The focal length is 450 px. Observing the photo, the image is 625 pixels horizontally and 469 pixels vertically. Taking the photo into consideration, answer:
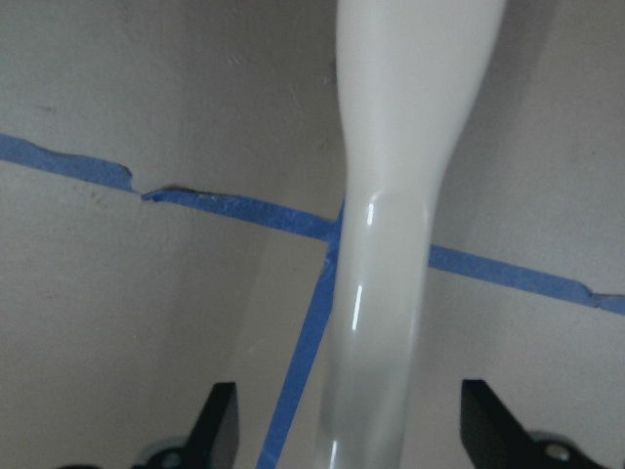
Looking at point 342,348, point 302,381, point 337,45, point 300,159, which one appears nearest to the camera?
point 337,45

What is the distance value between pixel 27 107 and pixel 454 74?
0.145 meters

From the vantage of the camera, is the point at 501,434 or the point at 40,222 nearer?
the point at 501,434

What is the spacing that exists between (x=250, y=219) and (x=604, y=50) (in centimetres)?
13.7

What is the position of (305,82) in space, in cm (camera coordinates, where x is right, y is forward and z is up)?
(-0.5, 15.5, 5.1)

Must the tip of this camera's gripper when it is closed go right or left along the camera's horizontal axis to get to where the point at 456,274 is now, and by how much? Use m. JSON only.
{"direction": "right", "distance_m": 0.046}

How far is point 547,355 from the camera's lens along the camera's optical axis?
0.669ft

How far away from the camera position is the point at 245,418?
0.218 metres

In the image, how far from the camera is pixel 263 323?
7.70 inches

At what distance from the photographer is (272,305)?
19.2cm

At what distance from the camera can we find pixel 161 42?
0.149 meters

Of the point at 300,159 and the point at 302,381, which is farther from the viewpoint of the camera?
the point at 302,381

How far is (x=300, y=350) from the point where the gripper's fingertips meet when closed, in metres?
0.047

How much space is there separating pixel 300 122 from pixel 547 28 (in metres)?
0.088

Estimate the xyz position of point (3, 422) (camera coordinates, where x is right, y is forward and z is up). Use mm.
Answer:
(-154, 218, -93)

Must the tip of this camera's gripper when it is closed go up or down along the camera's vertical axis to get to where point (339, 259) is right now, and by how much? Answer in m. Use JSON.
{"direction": "up", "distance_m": 0.049}

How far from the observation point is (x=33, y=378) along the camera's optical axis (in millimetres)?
207

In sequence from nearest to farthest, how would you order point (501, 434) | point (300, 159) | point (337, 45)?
1. point (501, 434)
2. point (337, 45)
3. point (300, 159)

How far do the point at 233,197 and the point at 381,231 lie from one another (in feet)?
0.187

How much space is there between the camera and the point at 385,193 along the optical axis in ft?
0.515

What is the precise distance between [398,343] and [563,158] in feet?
0.315

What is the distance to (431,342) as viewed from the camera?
20.1 cm

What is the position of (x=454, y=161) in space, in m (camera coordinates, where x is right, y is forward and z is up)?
(0.050, 0.167, 0.026)

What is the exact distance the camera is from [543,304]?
0.633 feet

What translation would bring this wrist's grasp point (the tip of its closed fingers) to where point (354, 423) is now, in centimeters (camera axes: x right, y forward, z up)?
(0.5, 4.4, -2.7)

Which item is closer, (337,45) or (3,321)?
(337,45)

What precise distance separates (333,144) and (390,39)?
1.79 inches
